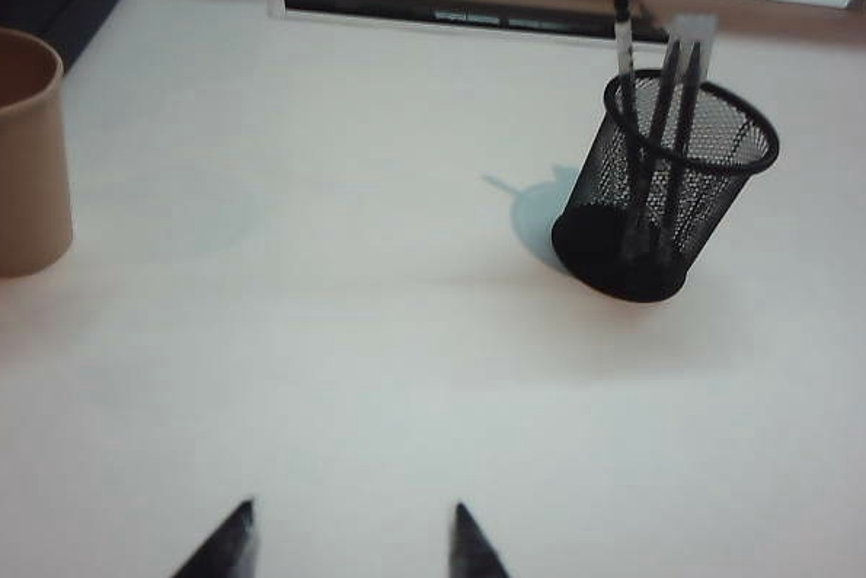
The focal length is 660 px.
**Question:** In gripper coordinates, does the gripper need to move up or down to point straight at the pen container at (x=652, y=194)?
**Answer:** Shift down.

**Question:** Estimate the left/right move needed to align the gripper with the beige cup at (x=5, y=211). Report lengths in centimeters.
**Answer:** About 17.1 cm to the left, I think.

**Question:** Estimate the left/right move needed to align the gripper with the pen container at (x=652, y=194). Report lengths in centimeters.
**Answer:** About 12.5 cm to the right, I think.

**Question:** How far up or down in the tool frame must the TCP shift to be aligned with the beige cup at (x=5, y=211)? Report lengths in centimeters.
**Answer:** Go 4.0 cm down.

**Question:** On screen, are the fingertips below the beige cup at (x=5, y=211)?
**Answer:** Yes.

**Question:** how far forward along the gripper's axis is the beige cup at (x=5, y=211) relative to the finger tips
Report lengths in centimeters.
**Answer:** I'd say 19.6 cm.

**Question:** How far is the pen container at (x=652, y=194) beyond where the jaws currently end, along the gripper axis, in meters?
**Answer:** About 0.244 m.

